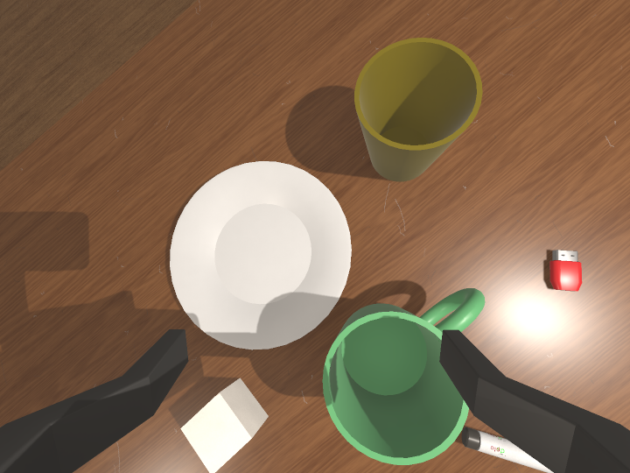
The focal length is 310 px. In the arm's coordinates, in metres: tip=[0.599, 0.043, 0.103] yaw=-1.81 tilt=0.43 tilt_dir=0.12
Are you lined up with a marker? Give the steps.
Marker: at (499, 448)
Where the gripper would land: (339, 318)
Offset right in the image ~ 0.107 m
Offset up in the image ~ -0.083 m
Image right, in the arm's axes = (cos(yaw), sin(yaw)) = (cos(-1.81), sin(-1.81)) = (-0.237, -0.972)
Image up, in the arm's axes = (-sin(yaw), cos(yaw)) = (0.972, -0.237)
Move = offset right * image right + offset up * image up = 0.107 * (-0.237, -0.972) + (-0.083) * (0.972, -0.237) = (-0.106, -0.084) m
Goal = tip + move = (0.599, 0.043) + (-0.106, -0.084) = (0.493, -0.041) m
Distance to move = sqrt((-0.106)**2 + (-0.084)**2) = 0.135 m
Lined up (within 0.02 m)? 0.135 >= 0.02, so no
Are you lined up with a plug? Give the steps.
Plug: at (565, 271)
Where the gripper would land: (339, 318)
Offset right in the image ~ 0.163 m
Offset up in the image ~ 0.036 m
Image right, in the arm's axes = (cos(yaw), sin(yaw)) = (cos(-1.81), sin(-1.81)) = (-0.237, -0.972)
Image up, in the arm's axes = (-sin(yaw), cos(yaw)) = (0.972, -0.237)
Move = offset right * image right + offset up * image up = 0.163 * (-0.237, -0.972) + 0.036 * (0.972, -0.237) = (-0.004, -0.167) m
Goal = tip + move = (0.599, 0.043) + (-0.004, -0.167) = (0.595, -0.124) m
Distance to move = sqrt((-0.004)**2 + (-0.167)**2) = 0.167 m
Lined up (within 0.02 m)? 0.167 >= 0.02, so no
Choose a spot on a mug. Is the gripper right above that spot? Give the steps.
Mug: at (397, 380)
Where the gripper would land: (339, 318)
Offset right in the image ~ 0.043 m
Offset up in the image ~ -0.045 m
Image right, in the arm's axes = (cos(yaw), sin(yaw)) = (cos(-1.81), sin(-1.81)) = (-0.237, -0.972)
Image up, in the arm's axes = (-sin(yaw), cos(yaw)) = (0.972, -0.237)
Move = offset right * image right + offset up * image up = 0.043 * (-0.237, -0.972) + (-0.045) * (0.972, -0.237) = (-0.054, -0.031) m
Goal = tip + move = (0.599, 0.043) + (-0.054, -0.031) = (0.545, 0.012) m
Distance to move = sqrt((-0.054)**2 + (-0.031)**2) = 0.062 m
Lined up (within 0.02 m)? 0.062 >= 0.02, so no
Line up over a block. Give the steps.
Block: at (225, 425)
Where the gripper would land: (339, 318)
Offset right in the image ~ -0.077 m
Offset up in the image ~ -0.070 m
Image right, in the arm's axes = (cos(yaw), sin(yaw)) = (cos(-1.81), sin(-1.81)) = (-0.237, -0.972)
Image up, in the arm's axes = (-sin(yaw), cos(yaw)) = (0.972, -0.237)
Move = offset right * image right + offset up * image up = -0.077 * (-0.237, -0.972) + (-0.070) * (0.972, -0.237) = (-0.050, 0.091) m
Goal = tip + move = (0.599, 0.043) + (-0.050, 0.091) = (0.549, 0.134) m
Distance to move = sqrt((-0.050)**2 + 0.091**2) = 0.104 m
Already lined up (within 0.02 m)? 0.104 >= 0.02, so no
